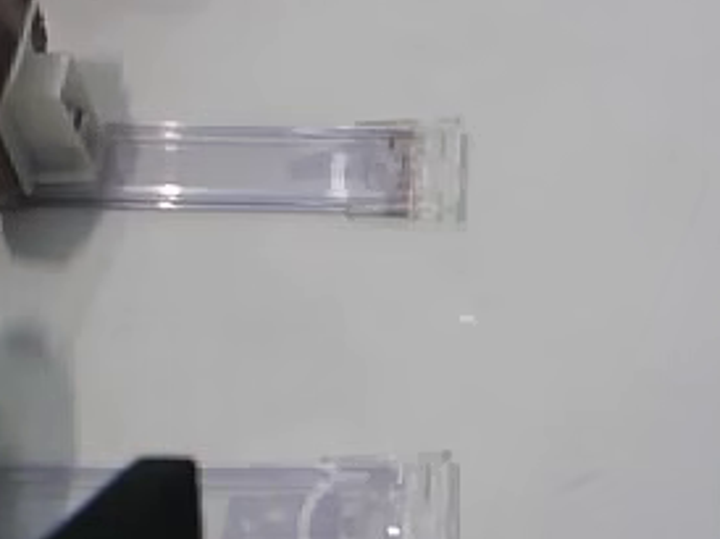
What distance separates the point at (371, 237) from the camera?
15.1 in
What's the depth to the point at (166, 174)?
15.8 in
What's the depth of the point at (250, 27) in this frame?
17.3 in
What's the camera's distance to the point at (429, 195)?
15.4 in
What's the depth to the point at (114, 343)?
14.3 in
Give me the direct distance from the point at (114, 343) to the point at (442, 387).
3.6 in
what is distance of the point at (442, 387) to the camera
13.8 in
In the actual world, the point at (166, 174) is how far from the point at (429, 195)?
3.2 in
